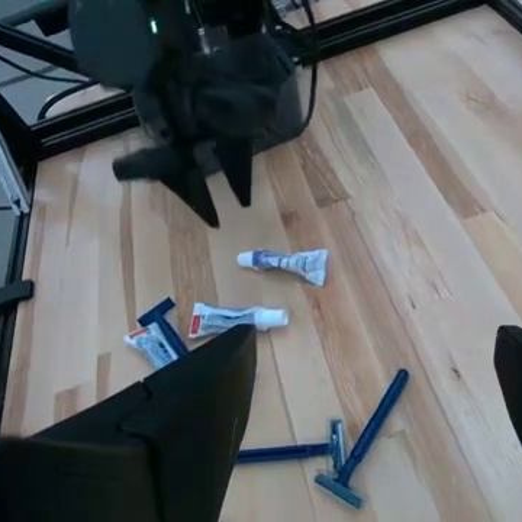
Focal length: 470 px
**Determine the left-right offset of the white-capped tube at pixel [305, 263] from the fingertips. Report lengths in millimetres.**
39 mm left.

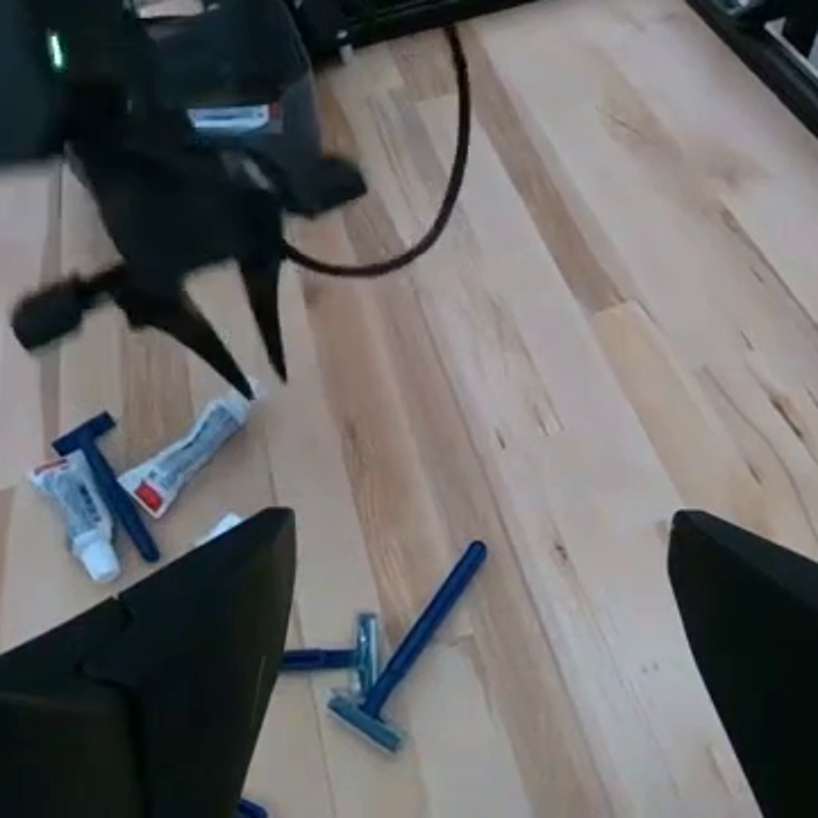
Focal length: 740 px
**Determine the left-right offset of the white-capped tube at pixel [62, 480] from the fingertips. Report lengths in millimetres.**
227 mm left.

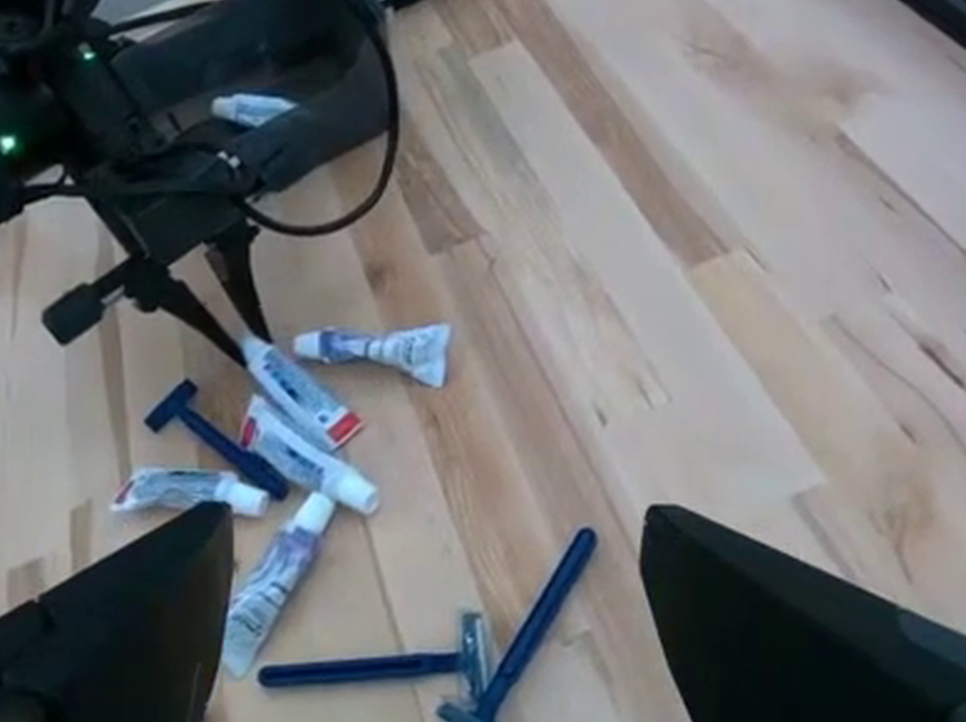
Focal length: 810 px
**Determine the left-right offset of the white-capped tube at pixel [271, 440] from the fingertips. Report lengths in millimetres.**
65 mm left.

